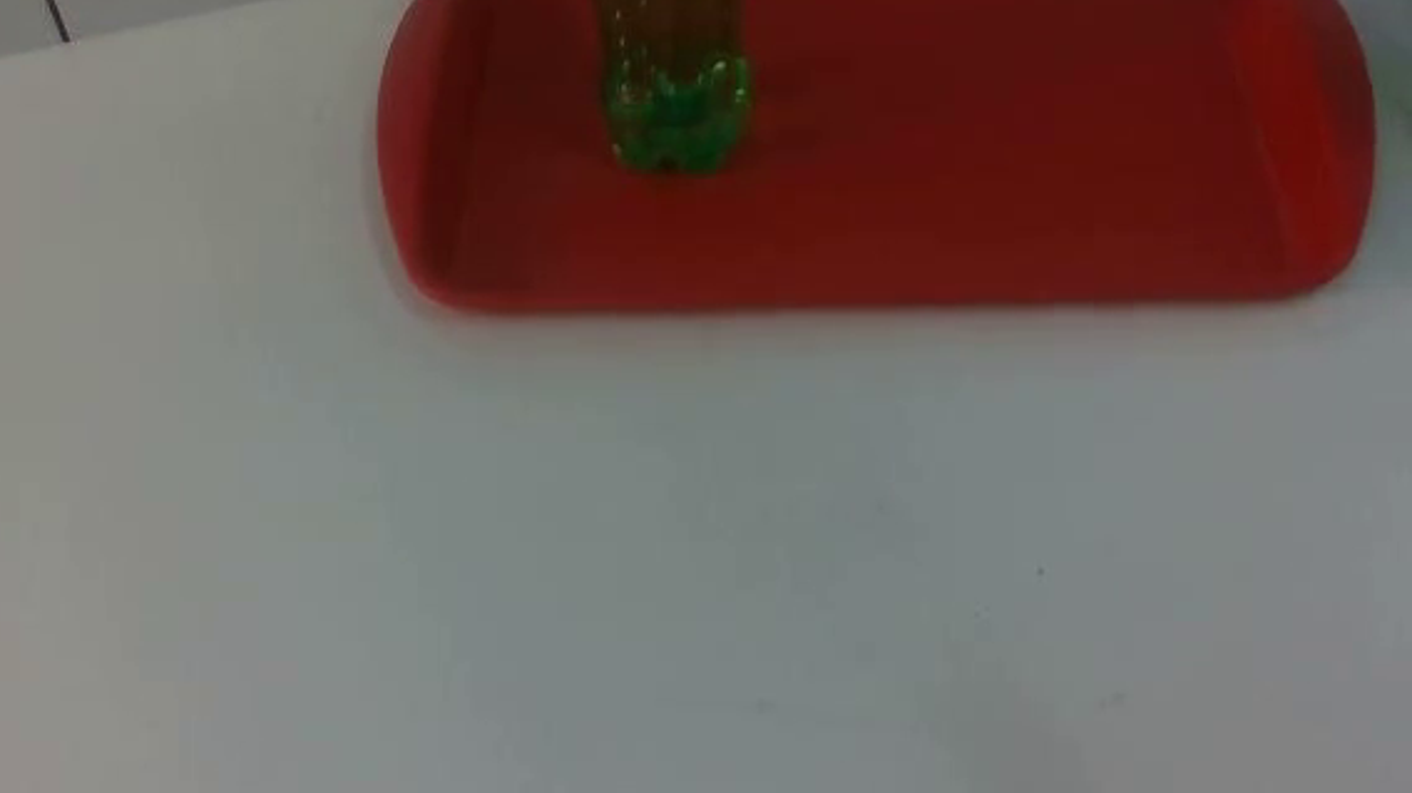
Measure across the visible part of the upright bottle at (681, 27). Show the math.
Physical size ≈ 5.4 cm
Endpoints: (600, 31), (741, 25)
Size in pixels = √((741 − 600)² + (31 − 25)²) = 141 px
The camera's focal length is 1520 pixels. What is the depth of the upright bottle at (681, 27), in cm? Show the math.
Depth = focal length × physical size ÷ size in pixels = 1520 × 5.4 ÷ 141 = 58.2 cm
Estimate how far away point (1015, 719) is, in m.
0.449
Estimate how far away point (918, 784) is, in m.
0.438
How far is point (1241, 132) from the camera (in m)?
0.602
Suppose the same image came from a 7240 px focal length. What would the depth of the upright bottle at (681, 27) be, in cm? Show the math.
Depth = focal length × physical size ÷ size in pixels = 7240 × 5.4 ÷ 141 = 277.3 cm
